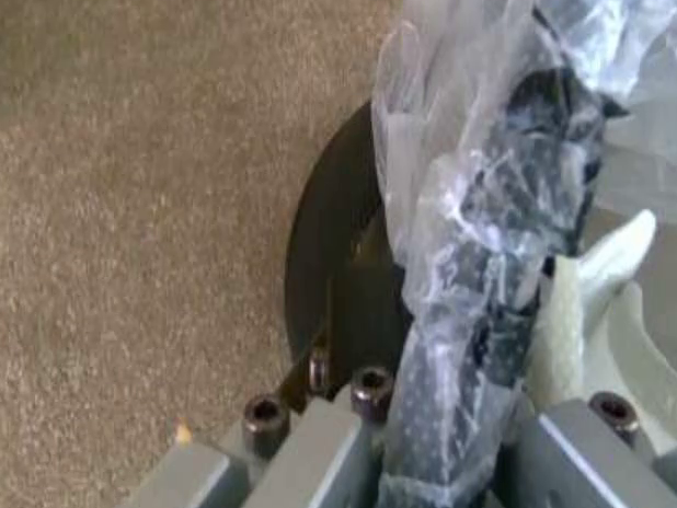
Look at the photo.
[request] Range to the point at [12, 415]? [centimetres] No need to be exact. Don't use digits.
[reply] thirty centimetres
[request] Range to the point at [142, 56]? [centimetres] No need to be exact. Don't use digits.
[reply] thirty-five centimetres
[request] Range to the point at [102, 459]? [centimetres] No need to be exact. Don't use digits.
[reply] thirty-one centimetres
